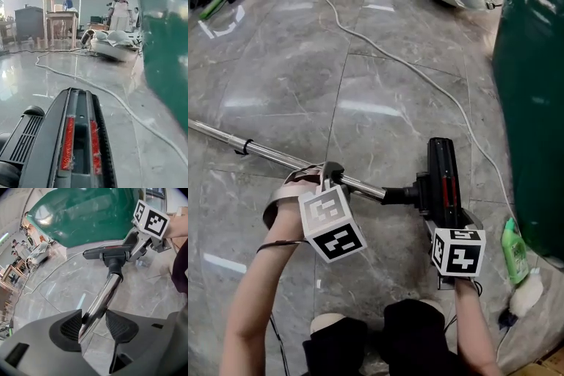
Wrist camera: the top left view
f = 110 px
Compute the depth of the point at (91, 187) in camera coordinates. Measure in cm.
about 6.7 centimetres
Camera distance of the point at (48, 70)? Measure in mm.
about 543 millimetres
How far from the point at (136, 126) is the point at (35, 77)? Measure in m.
about 0.409 metres
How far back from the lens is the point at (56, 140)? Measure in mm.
about 91 millimetres
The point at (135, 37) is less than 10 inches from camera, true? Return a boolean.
false
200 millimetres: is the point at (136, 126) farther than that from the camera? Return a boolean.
true
